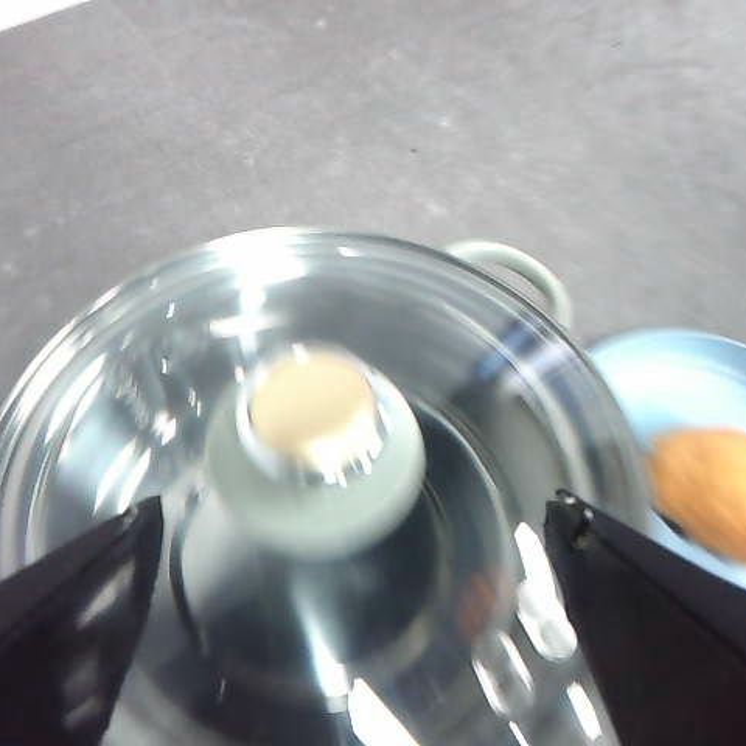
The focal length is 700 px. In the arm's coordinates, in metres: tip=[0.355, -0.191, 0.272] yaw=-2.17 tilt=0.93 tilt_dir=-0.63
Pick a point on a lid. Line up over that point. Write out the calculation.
Lid: at (355, 420)
Spot straight below the gripper: (344, 695)
Gap right in the picture ≈ 0.002 m
Gap up in the picture ≈ 0.054 m
Picture right, in the arm's axes = (cos(yaw), sin(yaw)) = (cos(-2.17), sin(-2.17)) = (-0.564, -0.826)
Picture up, in the arm's axes = (-sin(yaw), cos(yaw)) = (0.826, -0.564)
Move = gap right × picture right + gap up × picture up = 0.002 × (-0.564, -0.826) + 0.054 × (0.826, -0.564) = (0.043, -0.032) m
Goal = tip + move = (0.355, -0.191) + (0.043, -0.032) = (0.398, -0.223) m
Distance to move = √(0.043² + (-0.032)²) = 0.054 m
Lined up to begin with (within 0.02 m)? 0.054 ≥ 0.02, so no
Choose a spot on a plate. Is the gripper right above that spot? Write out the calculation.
Plate: at (673, 379)
Spot straight below the gripper: (344, 695)
Gap right in the picture ≈ 0.207 m
Gap up in the picture ≈ 0.188 m
Picture right, in the arm's axes = (cos(yaw), sin(yaw)) = (cos(-2.17), sin(-2.17)) = (-0.564, -0.826)
Picture up, in the arm's axes = (-sin(yaw), cos(yaw)) = (0.826, -0.564)
Move = gap right × picture right + gap up × picture up = 0.207 × (-0.564, -0.826) + 0.188 × (0.826, -0.564) = (0.039, -0.277) m
Goal = tip + move = (0.355, -0.191) + (0.039, -0.277) = (0.394, -0.468) m
Distance to move = √(0.039² + (-0.277)²) = 0.280 m
Lined up (within 0.02 m)? 0.280 ≥ 0.02, so no
